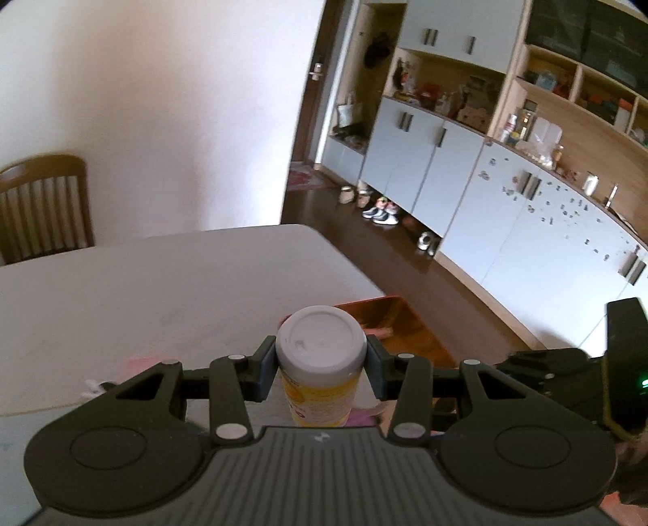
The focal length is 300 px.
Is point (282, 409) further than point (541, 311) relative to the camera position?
No

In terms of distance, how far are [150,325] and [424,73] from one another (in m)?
2.701

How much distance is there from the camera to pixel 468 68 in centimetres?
165.8

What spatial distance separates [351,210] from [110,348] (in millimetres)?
2374

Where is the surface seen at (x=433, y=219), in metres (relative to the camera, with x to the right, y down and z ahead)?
(0.815, -0.372, 2.088)

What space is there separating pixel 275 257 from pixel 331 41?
9.432 ft

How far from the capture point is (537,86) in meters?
1.250

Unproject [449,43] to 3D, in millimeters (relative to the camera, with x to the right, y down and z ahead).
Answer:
(887, -1577, 1525)

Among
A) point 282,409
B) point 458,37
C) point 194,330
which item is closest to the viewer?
point 282,409

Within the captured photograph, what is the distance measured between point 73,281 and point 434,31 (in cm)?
245.0

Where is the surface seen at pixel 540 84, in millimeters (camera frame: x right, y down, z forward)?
(1374, -1169, 1257)

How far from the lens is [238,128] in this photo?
104.7 cm

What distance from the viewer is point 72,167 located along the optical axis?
0.678 meters

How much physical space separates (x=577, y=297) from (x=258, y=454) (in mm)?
1907

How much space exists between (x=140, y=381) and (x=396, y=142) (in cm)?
243.8

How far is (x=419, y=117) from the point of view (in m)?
1.946

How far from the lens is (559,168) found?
1.384m

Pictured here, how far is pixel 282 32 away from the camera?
2.814 feet

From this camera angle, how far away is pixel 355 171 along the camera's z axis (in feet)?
8.741

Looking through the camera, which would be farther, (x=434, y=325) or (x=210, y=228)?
(x=434, y=325)

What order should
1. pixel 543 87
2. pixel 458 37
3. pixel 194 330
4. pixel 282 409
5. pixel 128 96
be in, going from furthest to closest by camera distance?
pixel 458 37
pixel 543 87
pixel 128 96
pixel 194 330
pixel 282 409

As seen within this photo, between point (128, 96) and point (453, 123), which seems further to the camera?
point (453, 123)

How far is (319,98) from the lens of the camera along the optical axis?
2705mm
